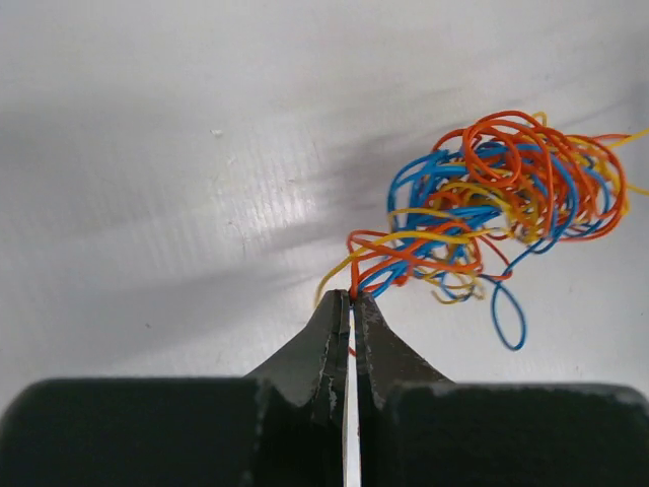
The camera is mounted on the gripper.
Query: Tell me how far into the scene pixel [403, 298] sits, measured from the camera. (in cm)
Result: 22.6 cm
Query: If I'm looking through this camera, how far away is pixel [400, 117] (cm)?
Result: 21.6 cm
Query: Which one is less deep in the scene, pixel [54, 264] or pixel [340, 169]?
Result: pixel [54, 264]
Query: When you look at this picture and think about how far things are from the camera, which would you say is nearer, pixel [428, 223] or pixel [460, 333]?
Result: pixel [428, 223]
